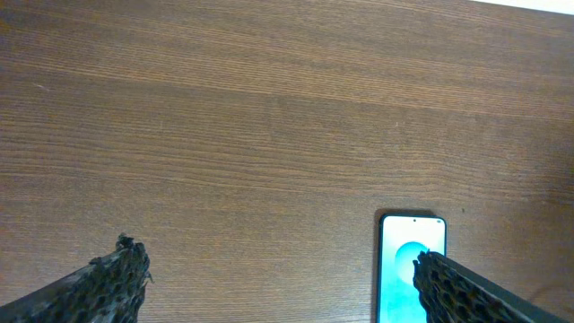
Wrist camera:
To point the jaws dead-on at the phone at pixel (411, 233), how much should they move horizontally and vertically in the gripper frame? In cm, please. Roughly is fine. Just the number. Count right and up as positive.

[14, -14]

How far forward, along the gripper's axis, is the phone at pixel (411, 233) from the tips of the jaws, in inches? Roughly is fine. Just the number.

7

